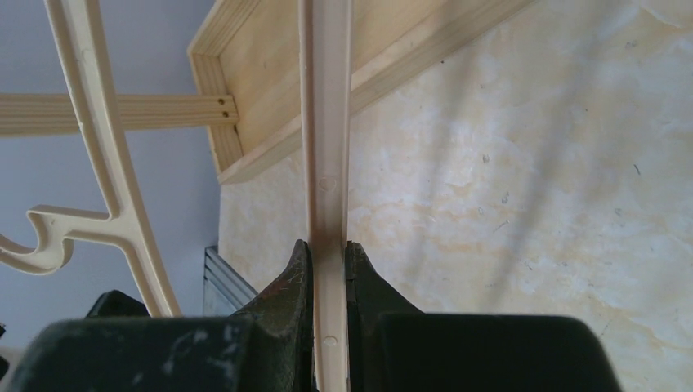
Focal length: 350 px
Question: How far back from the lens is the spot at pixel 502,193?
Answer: Depth: 11.9 in.

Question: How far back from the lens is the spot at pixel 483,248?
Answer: Depth: 12.6 in.

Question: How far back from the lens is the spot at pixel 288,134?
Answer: Depth: 16.4 in.

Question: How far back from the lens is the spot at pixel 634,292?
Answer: Depth: 9.7 in.

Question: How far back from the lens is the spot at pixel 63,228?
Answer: Depth: 7.2 in.

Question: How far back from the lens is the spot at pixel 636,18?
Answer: Depth: 8.9 in.

